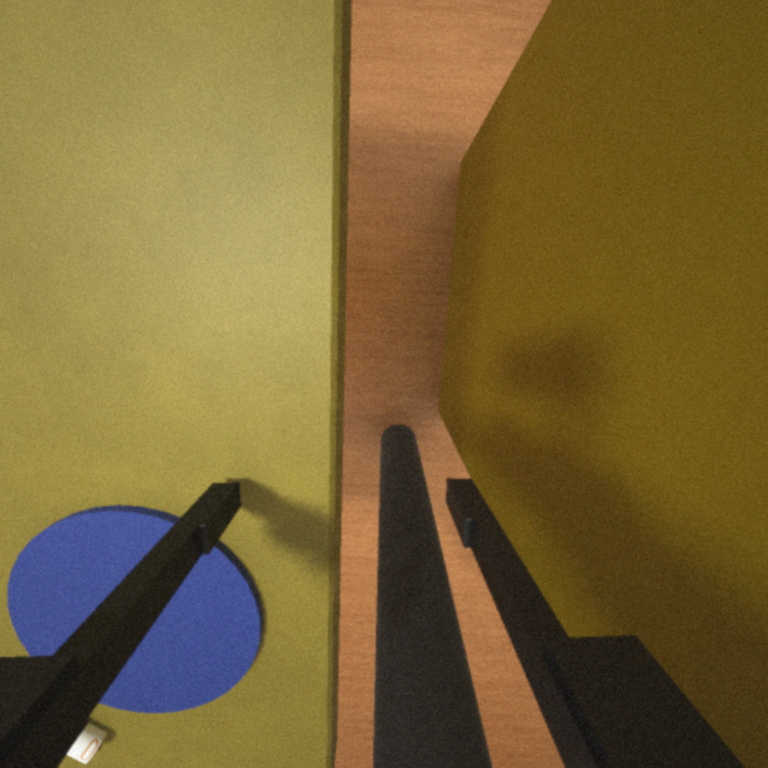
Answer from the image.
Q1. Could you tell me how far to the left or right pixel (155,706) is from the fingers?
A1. 3.4 inches left, approximately.

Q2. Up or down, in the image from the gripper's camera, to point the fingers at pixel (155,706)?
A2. Nudge it down.

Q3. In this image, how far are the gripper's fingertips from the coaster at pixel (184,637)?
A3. Approximately 3.8 inches.

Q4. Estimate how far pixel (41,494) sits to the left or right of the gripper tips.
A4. My estimate is 4.6 inches left.

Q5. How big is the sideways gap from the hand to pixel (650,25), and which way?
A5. About 6.8 inches right, I think.

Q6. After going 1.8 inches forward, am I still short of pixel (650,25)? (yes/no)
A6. yes

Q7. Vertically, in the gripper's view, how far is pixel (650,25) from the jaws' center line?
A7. Roughly 9.0 inches up.

